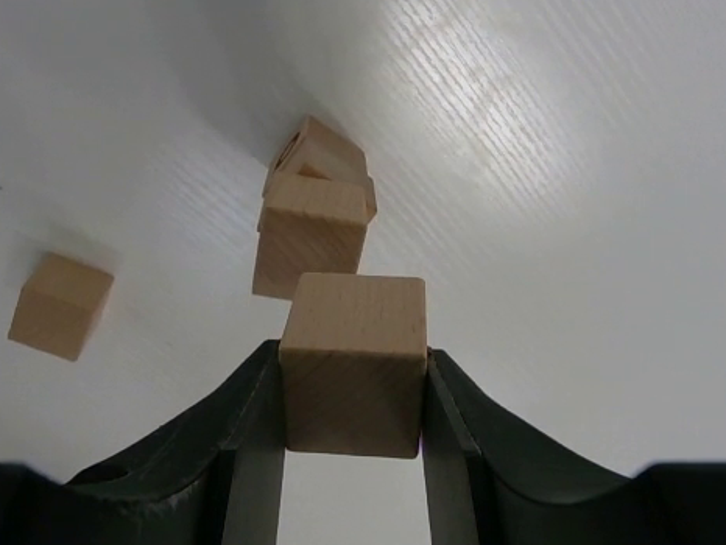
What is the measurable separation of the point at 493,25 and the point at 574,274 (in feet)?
0.403

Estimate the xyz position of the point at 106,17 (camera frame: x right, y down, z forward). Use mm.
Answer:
(-94, -94, 222)

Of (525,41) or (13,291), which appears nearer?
(525,41)

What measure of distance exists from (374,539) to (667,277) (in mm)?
234

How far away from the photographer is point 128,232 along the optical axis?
0.268 metres

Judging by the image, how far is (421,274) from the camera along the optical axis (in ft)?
0.938

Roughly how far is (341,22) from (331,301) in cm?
13.4

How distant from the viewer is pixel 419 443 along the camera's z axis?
13.6 cm

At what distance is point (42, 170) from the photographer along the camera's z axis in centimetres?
25.1

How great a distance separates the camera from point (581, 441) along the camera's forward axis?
0.348 m

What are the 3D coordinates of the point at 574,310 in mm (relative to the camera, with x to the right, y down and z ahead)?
(104, 19, 301)

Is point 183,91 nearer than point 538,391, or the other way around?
point 183,91

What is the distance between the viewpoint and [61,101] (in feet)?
0.779

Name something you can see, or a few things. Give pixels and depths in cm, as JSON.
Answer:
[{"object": "wooden cube", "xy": [352, 365], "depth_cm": 12.5}]

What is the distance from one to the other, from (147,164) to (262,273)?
0.105 meters

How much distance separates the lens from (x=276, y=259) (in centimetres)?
17.7

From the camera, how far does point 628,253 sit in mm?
285

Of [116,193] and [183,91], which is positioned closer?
[183,91]
